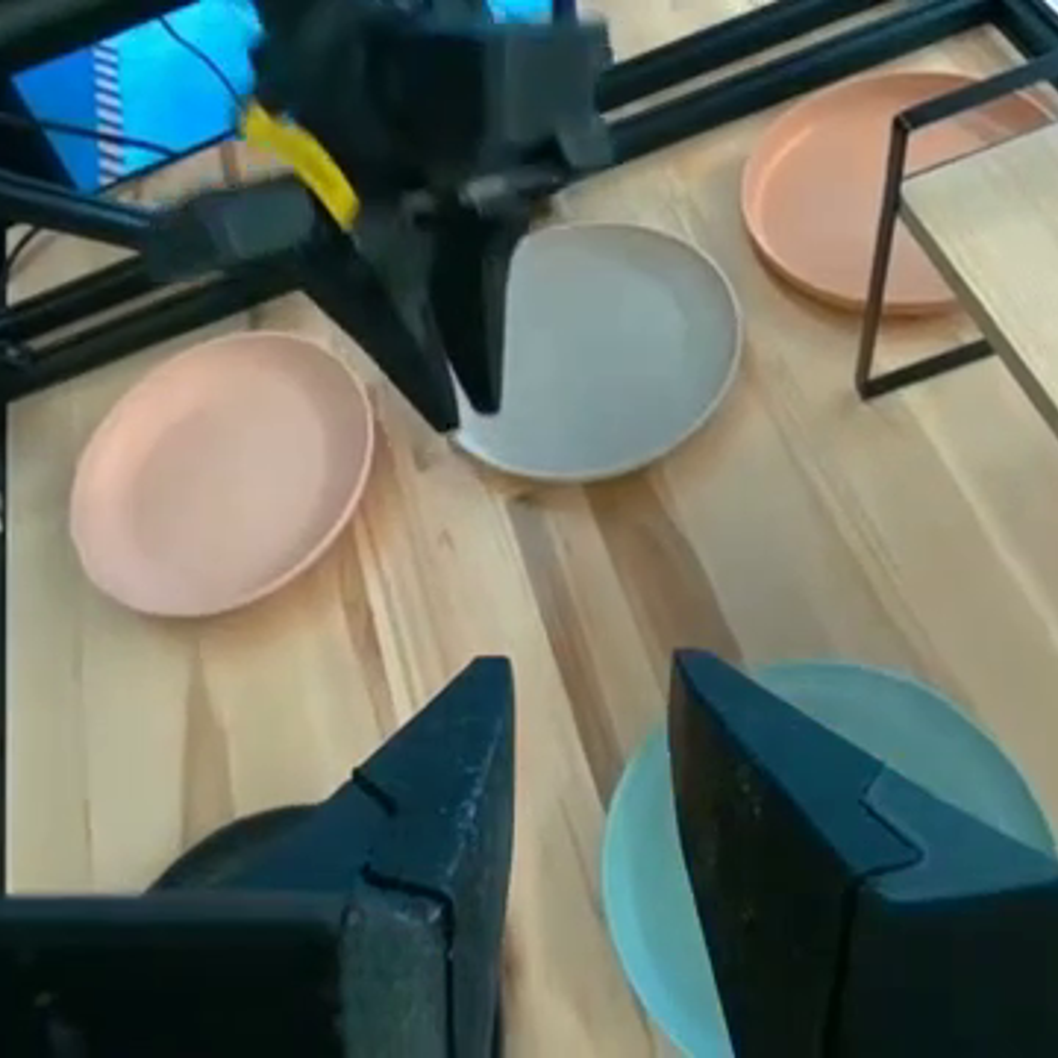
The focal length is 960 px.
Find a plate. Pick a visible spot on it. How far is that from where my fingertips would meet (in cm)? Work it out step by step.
Where the fingertips would meet: at (592, 695), depth ≈ 10.9 cm
Plate: at (224, 468), depth ≈ 60.0 cm
Ahead = object depth - fingertip depth = 60.0 - 10.9 = 49.1 cm
Right of the fingertips ≈ -18.4 cm
Down from the fingertips ≈ -5.9 cm
Straight-line distance = √(ahead² + right² + down²) = √(49.1² + (-18.4)² + (-5.9)²) = 52.8 cm
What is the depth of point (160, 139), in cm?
78.3
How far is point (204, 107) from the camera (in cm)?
79.2
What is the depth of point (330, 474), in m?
0.578
